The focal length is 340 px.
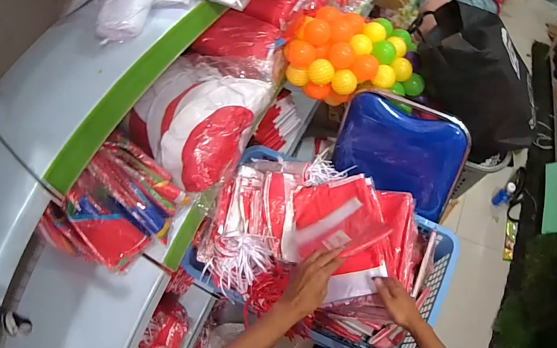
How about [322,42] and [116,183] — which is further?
[322,42]

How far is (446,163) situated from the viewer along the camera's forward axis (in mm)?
812

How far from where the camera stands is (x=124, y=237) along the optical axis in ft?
1.970

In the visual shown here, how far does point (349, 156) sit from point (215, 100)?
0.415 meters

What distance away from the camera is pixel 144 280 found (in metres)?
0.632

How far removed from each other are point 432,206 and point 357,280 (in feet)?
1.104

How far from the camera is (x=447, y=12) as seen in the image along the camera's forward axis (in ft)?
2.643

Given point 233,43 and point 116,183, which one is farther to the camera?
point 233,43

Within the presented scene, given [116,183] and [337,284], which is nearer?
[116,183]

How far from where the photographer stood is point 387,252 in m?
0.725

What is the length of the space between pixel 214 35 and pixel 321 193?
45.6 centimetres

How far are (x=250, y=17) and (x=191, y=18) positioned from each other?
0.309 meters

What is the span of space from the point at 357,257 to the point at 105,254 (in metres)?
0.535

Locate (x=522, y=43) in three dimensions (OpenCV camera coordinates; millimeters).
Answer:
(1791, -981, 1954)

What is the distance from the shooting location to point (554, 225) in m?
1.090

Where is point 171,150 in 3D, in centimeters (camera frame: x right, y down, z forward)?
(-20.9, -4.2, 64.5)

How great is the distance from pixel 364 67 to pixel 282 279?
0.496 metres

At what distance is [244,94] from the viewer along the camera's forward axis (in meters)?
0.686

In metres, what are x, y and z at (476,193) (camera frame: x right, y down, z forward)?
(0.939, 0.109, 1.444)

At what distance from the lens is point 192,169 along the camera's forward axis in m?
0.645

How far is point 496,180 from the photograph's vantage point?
55.05 inches
